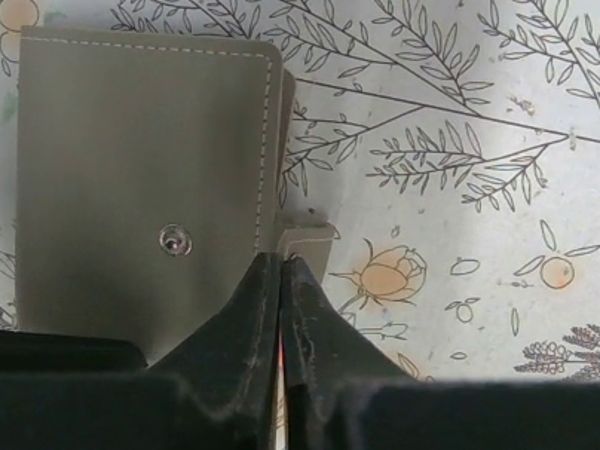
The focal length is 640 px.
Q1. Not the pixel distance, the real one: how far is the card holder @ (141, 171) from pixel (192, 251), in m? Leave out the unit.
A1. 0.024

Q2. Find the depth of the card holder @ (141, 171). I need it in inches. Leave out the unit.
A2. 6.4

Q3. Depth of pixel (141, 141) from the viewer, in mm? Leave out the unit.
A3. 160

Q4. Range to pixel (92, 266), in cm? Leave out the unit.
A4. 17.2

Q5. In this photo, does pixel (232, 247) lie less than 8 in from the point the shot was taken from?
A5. Yes.

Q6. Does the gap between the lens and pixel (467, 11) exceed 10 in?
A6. No.

